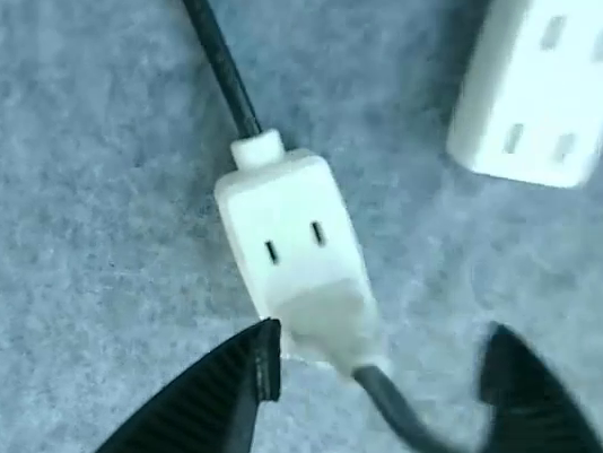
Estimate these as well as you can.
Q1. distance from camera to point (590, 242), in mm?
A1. 146 mm.

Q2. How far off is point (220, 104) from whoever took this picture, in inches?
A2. 5.2 in.

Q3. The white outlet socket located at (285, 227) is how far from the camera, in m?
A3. 0.128 m.

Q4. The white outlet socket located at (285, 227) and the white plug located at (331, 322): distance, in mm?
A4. 26 mm.

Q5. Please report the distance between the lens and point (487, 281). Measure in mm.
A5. 151 mm.

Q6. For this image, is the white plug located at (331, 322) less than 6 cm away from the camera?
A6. Nope.

